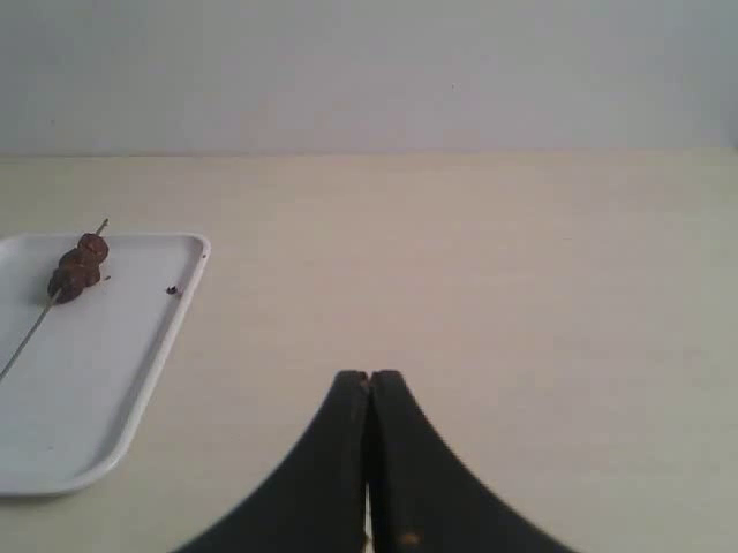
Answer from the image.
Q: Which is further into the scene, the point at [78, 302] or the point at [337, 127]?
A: The point at [337, 127]
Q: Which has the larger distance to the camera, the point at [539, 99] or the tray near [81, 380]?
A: The point at [539, 99]
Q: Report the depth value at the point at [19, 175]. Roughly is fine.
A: 63 cm
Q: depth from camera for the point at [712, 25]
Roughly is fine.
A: 56 cm
